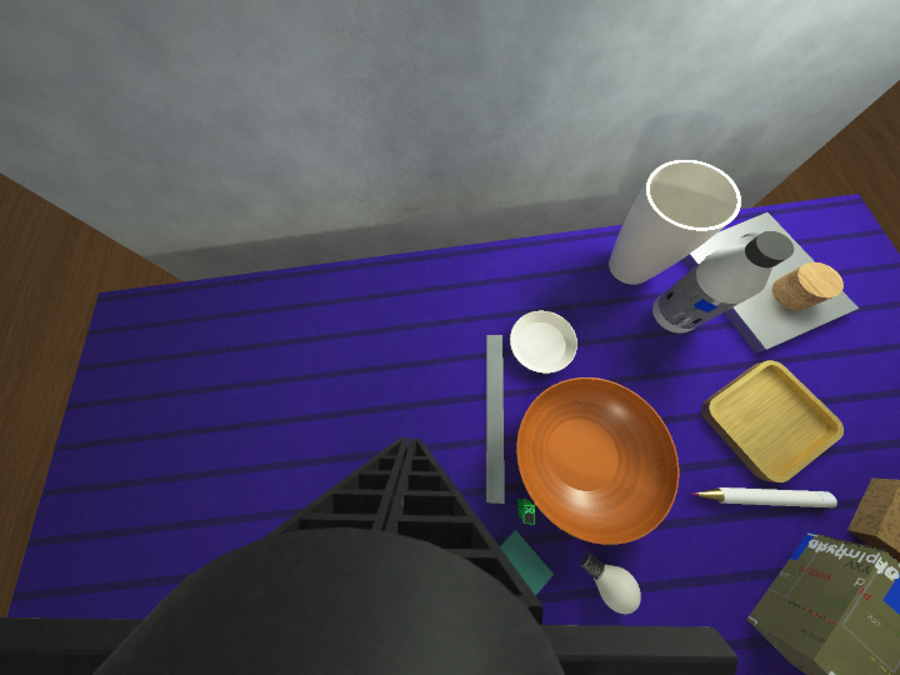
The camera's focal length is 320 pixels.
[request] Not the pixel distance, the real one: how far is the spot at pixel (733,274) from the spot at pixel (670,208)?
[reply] ~0.123 meters
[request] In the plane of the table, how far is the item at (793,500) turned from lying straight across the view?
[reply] ~2 degrees
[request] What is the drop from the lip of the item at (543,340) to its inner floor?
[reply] ~0.014 meters
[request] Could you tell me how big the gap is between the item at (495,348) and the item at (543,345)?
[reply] ~0.014 meters
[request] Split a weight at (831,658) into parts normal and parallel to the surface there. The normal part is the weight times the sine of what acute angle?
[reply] ~90 degrees
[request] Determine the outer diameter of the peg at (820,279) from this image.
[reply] ~0.046 meters
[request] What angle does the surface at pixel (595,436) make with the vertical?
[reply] ~90 degrees
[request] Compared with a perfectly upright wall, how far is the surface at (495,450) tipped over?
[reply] ~90 degrees
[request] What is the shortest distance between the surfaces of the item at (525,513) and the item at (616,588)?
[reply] ~0.062 meters
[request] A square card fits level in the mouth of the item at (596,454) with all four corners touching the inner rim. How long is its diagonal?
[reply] ~0.156 meters
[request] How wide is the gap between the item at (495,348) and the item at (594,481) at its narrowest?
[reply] ~0.027 meters
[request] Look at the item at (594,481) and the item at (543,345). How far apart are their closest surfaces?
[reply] ~0.025 meters
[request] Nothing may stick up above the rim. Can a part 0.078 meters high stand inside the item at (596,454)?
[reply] no
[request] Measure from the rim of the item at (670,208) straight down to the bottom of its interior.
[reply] ~0.127 meters
